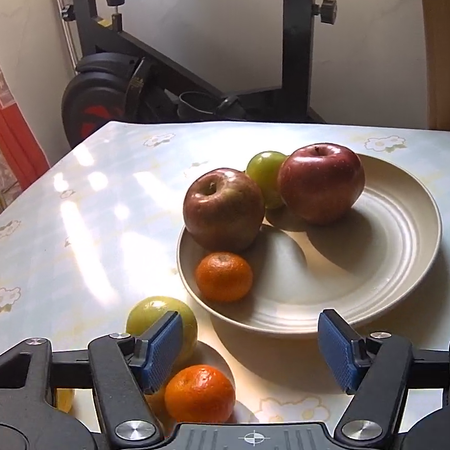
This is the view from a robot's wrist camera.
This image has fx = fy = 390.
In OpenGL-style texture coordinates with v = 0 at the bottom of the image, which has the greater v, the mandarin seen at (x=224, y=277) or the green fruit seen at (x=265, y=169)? The green fruit.
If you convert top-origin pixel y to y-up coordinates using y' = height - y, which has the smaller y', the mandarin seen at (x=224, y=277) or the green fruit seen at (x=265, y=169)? The mandarin.
